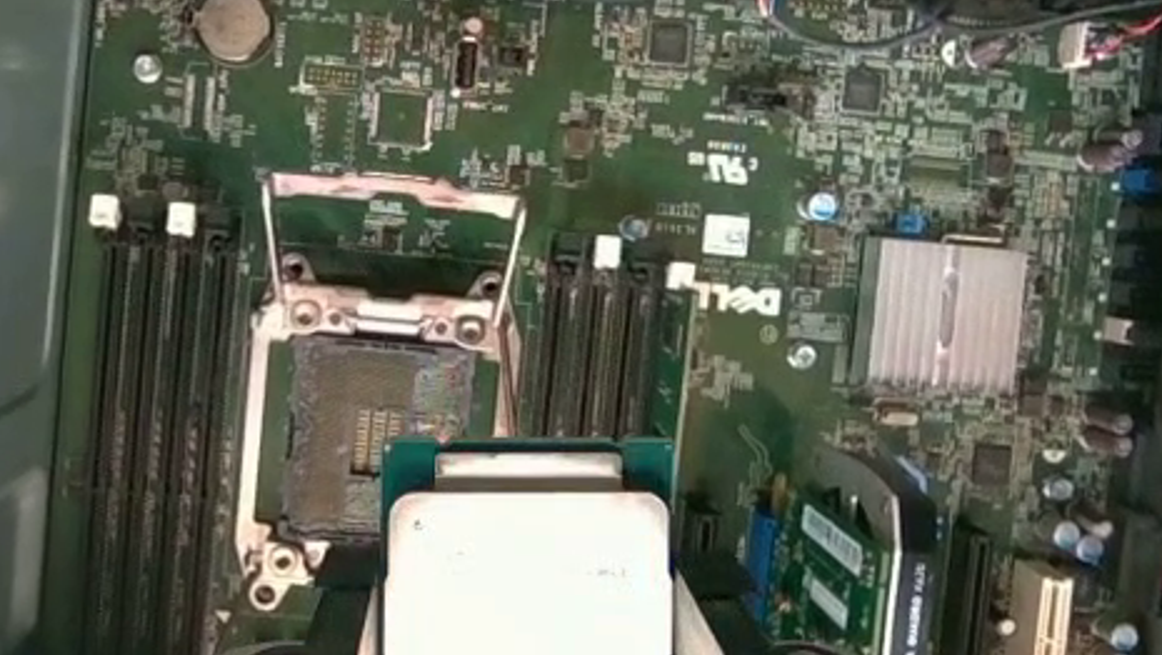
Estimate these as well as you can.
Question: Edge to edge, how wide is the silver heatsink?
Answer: That'd be about 0.047 meters.

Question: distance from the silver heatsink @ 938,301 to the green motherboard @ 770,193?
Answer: I get 0.056 meters.

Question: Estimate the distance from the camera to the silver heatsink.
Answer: 0.284 meters.

